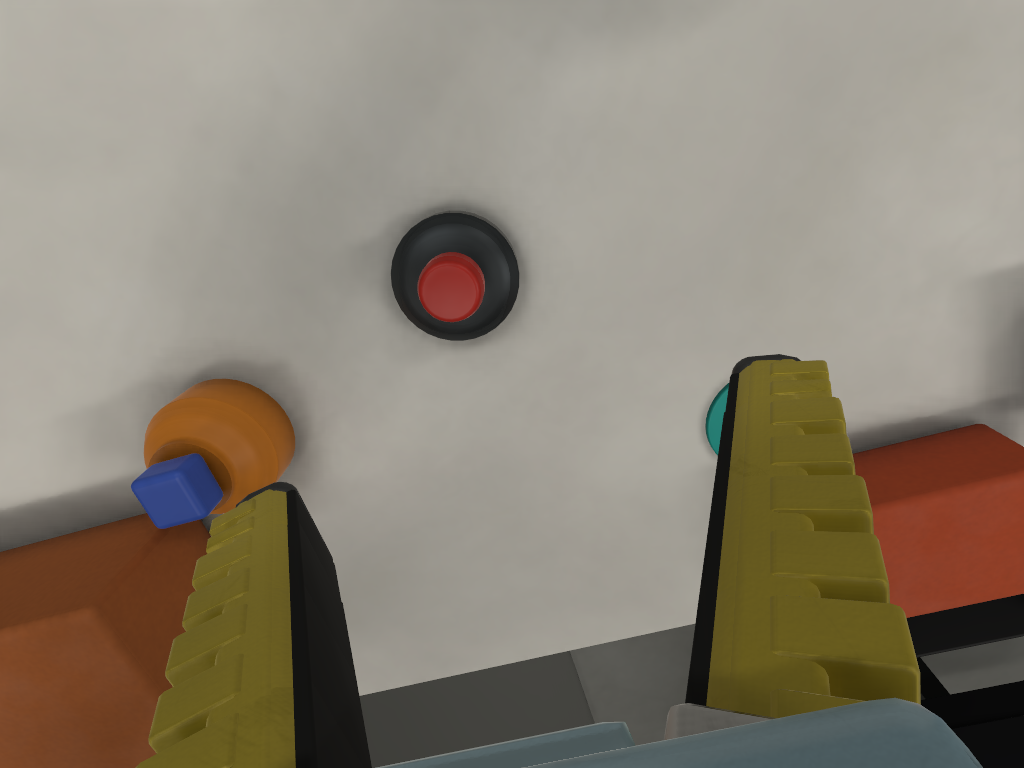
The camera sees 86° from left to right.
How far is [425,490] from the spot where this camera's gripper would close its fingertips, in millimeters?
402

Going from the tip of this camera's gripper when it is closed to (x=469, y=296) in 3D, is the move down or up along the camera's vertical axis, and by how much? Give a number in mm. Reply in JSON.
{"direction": "up", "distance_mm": 83}

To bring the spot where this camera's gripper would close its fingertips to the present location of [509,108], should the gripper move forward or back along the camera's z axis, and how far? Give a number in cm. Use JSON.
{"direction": "forward", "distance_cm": 26.0}

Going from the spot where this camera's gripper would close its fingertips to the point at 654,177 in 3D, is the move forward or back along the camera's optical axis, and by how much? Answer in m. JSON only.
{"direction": "forward", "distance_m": 0.278}

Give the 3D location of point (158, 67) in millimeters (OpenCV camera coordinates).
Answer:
(-248, -222, 388)

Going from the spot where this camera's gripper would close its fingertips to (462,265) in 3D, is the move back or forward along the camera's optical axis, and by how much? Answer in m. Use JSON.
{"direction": "forward", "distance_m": 0.244}

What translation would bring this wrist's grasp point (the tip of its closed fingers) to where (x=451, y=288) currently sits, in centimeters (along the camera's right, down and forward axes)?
(-4.4, -8.9, 24.9)

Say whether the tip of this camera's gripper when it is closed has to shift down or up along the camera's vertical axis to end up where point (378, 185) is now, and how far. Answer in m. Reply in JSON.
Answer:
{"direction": "up", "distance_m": 0.172}

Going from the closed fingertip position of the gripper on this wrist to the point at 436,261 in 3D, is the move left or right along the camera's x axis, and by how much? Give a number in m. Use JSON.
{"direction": "left", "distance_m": 0.054}

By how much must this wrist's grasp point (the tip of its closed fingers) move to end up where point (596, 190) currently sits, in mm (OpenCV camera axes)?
(63, -169, 281)

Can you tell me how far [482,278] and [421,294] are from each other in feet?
0.148

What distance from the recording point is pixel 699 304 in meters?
0.454

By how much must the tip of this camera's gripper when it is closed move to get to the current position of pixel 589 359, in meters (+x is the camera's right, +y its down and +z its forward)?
(0.065, -0.043, 0.334)

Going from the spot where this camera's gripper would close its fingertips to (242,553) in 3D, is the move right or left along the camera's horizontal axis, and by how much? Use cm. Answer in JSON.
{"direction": "left", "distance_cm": 5.5}

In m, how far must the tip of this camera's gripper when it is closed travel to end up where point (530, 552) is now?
0.439

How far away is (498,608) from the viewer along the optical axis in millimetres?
580

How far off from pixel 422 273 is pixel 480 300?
0.146 feet

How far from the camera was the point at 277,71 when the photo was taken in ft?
1.278

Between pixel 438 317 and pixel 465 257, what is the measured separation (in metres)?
0.047

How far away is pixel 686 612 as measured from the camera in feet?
1.910
